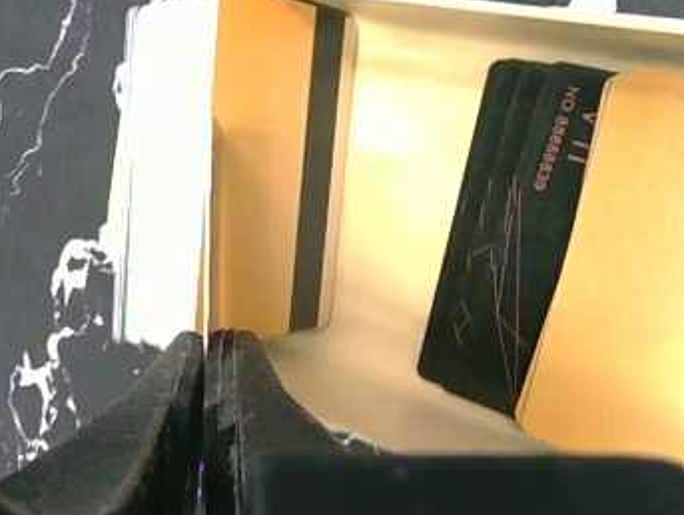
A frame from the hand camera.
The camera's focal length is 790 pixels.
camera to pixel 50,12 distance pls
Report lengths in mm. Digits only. 280
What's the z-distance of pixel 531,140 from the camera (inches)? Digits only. 7.6
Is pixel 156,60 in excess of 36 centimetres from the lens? no
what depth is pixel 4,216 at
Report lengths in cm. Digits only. 30.3
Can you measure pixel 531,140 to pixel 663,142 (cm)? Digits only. 3.1
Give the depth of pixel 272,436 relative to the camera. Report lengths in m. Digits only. 0.089
